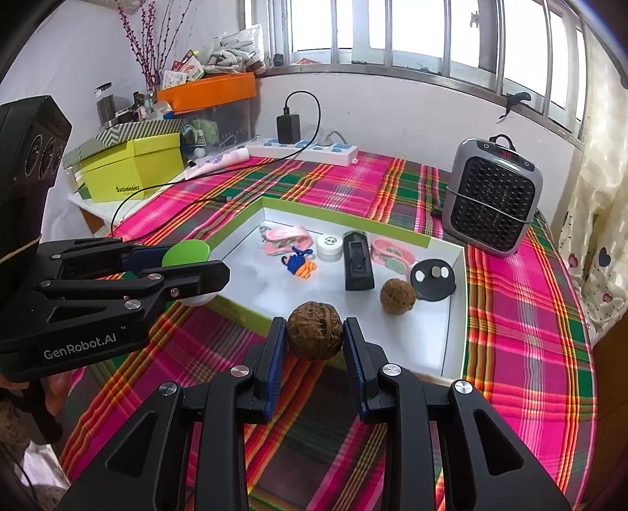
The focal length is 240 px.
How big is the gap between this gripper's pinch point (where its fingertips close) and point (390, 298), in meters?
0.085

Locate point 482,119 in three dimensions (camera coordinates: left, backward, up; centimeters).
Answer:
(-39.3, -37.9, 33.3)

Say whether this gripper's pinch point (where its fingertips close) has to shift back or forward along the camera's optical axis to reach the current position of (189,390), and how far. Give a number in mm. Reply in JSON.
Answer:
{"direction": "back", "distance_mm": 60}

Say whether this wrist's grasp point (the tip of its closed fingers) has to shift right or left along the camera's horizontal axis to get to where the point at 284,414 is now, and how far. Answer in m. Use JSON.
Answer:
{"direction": "left", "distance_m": 0.020}

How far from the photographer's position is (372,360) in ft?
0.281

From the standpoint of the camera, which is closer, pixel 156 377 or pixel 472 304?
pixel 156 377

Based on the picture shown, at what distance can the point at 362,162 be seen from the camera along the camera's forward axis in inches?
18.20

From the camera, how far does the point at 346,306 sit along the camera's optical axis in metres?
0.206

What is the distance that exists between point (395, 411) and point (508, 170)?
26.2 cm

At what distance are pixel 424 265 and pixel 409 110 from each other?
1.509 ft

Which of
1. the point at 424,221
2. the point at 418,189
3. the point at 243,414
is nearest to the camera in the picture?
the point at 243,414

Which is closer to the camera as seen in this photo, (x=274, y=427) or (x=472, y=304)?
(x=274, y=427)

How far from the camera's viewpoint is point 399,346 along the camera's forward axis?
0.175 meters

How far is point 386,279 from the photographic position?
0.226 metres

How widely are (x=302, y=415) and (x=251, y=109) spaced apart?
0.769 m

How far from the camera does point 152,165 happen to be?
0.388m

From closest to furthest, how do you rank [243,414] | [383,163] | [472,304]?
[243,414]
[472,304]
[383,163]

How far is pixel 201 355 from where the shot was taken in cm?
17.3

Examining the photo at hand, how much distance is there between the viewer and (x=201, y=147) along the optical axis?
54.4 centimetres

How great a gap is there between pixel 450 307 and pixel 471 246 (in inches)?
4.50

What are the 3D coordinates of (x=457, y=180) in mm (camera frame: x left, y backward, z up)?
(-168, -230, 96)

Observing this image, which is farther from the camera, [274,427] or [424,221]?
[424,221]

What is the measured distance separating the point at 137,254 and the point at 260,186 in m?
0.292

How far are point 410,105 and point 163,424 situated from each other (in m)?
0.641

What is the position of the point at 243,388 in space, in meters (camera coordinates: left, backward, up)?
(0.024, -0.073, -0.043)

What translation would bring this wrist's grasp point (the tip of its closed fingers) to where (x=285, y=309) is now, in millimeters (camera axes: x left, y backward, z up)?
(24, -76, -3)

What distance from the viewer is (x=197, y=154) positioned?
54.1 centimetres
